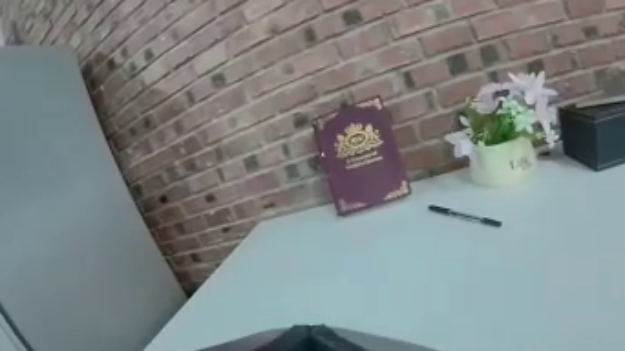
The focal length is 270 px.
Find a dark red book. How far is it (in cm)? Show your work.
Position in the image: (360, 154)
Endpoints: (345, 104), (374, 206)
Size in the image = sqrt((374 - 345)^2 + (206 - 104)^2) = 106 px
Physical size ≈ 22.5 cm
Depth = focal length * physical size / size in the image = 270 * 22.5 / 106 = 57.3 cm
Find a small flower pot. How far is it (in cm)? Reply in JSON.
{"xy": [501, 143], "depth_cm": 41.7}
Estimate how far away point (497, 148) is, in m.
0.420
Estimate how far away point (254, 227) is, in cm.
79.6
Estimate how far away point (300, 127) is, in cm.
66.0
